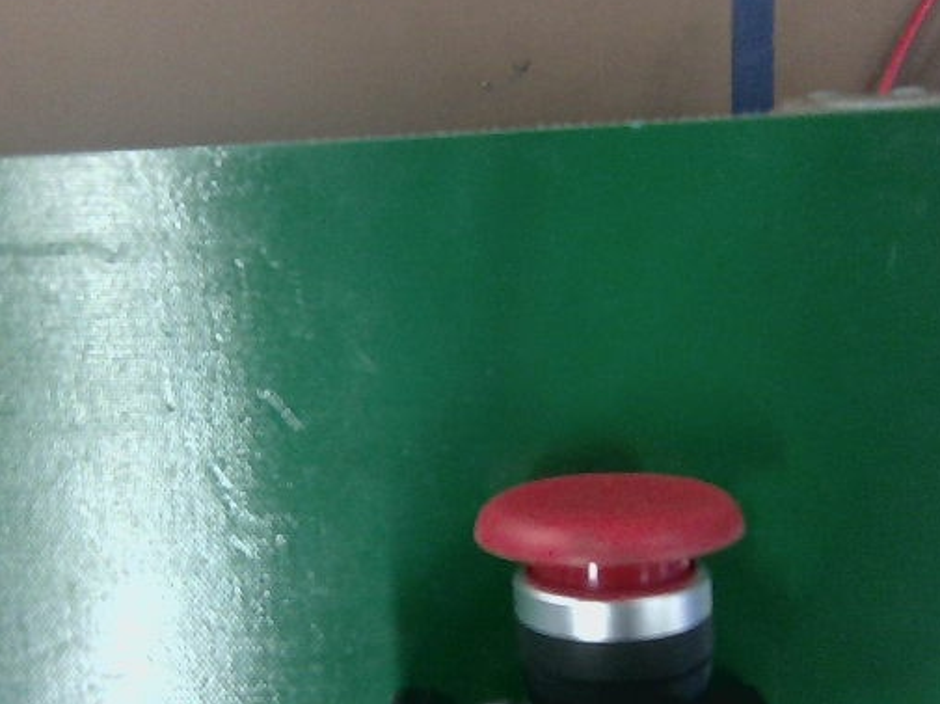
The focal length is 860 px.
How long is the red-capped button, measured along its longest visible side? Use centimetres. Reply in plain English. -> I'd guess 4.2 cm.
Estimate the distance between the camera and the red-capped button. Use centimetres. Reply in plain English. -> Approximately 12.9 cm.
